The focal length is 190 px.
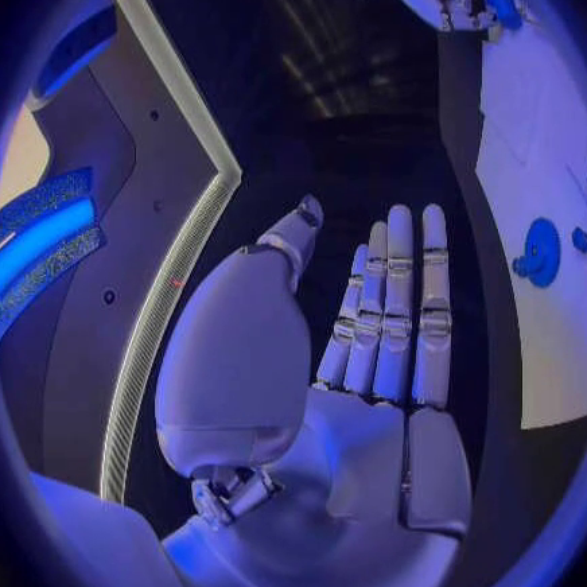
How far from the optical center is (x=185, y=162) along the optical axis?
1163 millimetres

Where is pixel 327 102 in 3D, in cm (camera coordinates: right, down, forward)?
(20.2, -96.8, 91.2)

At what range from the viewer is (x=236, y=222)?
136.4 centimetres

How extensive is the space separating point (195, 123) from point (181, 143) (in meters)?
0.17

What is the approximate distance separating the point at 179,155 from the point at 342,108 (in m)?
1.21

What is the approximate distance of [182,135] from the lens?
3.499 feet

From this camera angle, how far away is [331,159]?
109.2 centimetres

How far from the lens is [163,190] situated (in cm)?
110.7

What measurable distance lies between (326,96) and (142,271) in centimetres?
162.1

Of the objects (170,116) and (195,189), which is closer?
(170,116)

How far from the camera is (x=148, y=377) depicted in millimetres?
1232

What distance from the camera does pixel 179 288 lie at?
4.570 feet

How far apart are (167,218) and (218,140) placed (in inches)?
25.80

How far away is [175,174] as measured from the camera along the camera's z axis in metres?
1.14

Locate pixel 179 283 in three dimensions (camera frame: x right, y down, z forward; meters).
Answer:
(-0.952, -0.060, 1.384)

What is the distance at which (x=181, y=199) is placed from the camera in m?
1.25

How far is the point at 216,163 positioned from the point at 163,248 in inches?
28.16

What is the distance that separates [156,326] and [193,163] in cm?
109.2

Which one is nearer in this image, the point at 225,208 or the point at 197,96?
the point at 197,96

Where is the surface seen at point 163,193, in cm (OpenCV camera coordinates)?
(-98.5, -58.5, 111.4)
